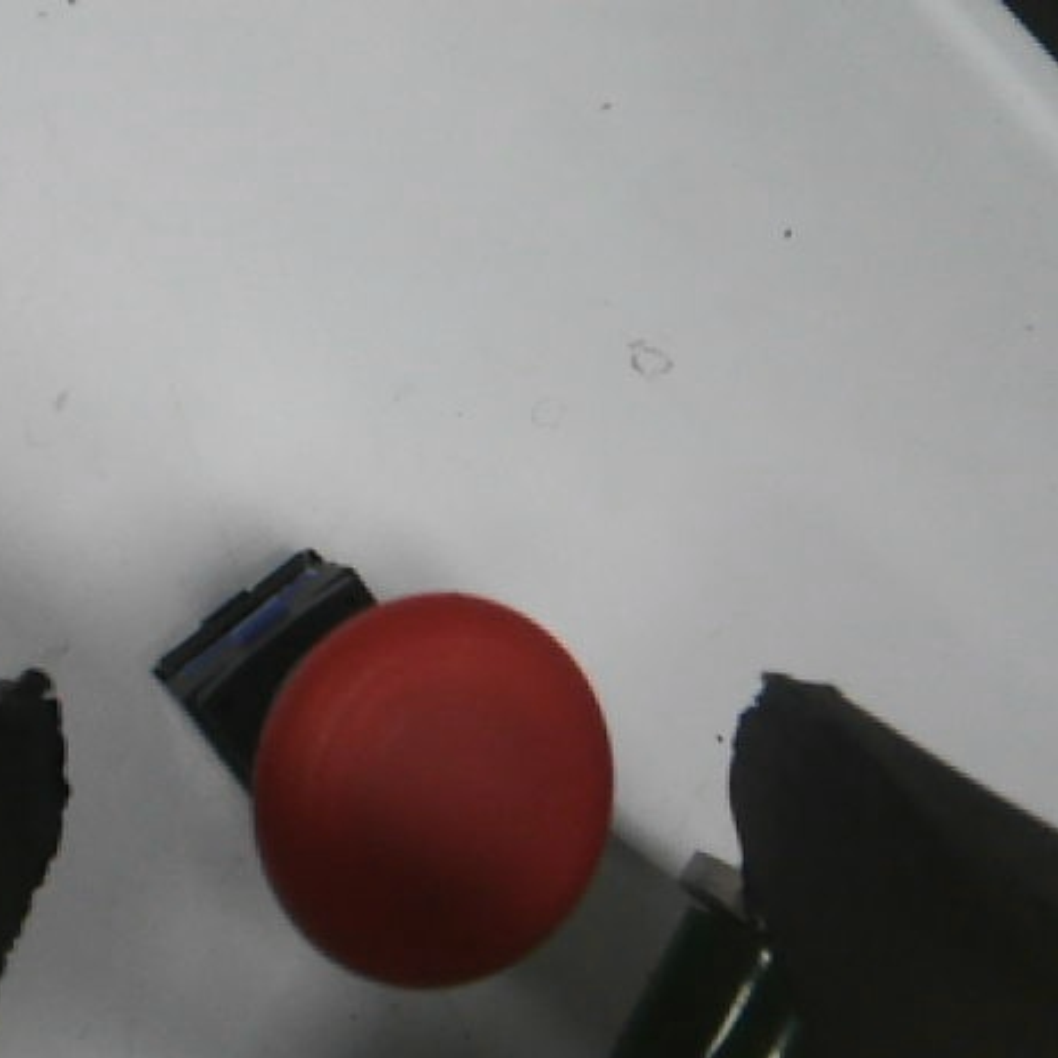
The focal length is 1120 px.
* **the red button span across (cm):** 4
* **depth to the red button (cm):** 11
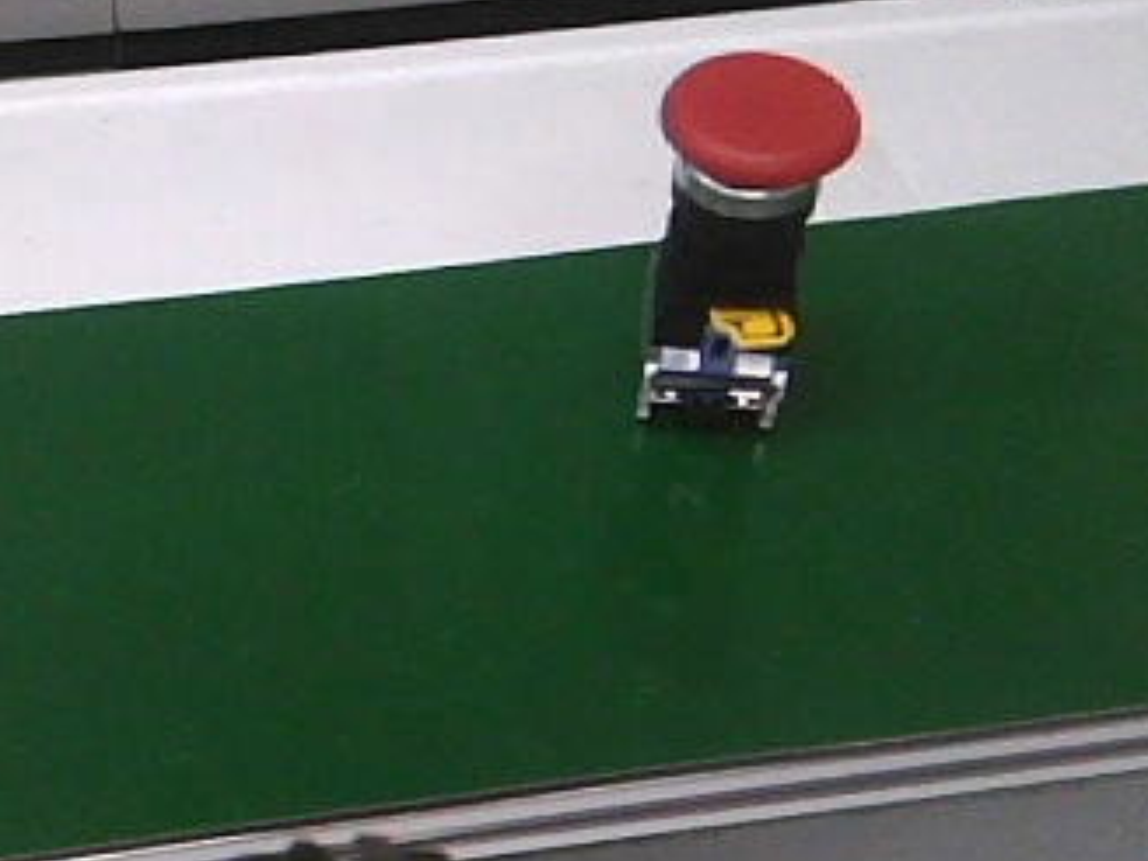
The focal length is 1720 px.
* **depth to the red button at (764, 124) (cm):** 34
